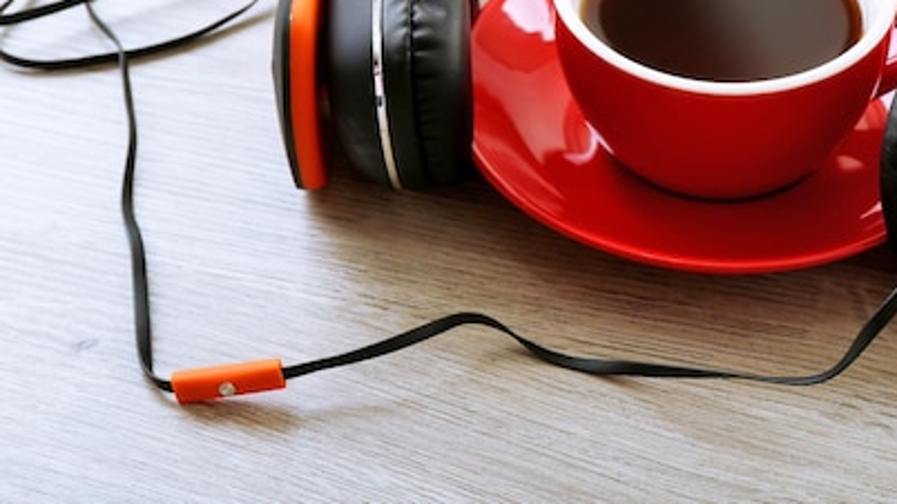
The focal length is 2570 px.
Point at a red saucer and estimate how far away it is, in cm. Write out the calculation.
Pixel: (637, 208)
Edges: (476, 92), (878, 244)
Size in the image = √((878 - 476)² + (244 - 92)²) = 430 px
Actual size ≈ 10.0 cm
Depth = focal length × actual size / size in the image = 2570 × 10.0 / 430 = 59.8 cm
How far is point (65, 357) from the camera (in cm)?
57.6
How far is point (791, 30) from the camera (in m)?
0.61
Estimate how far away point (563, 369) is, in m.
0.58
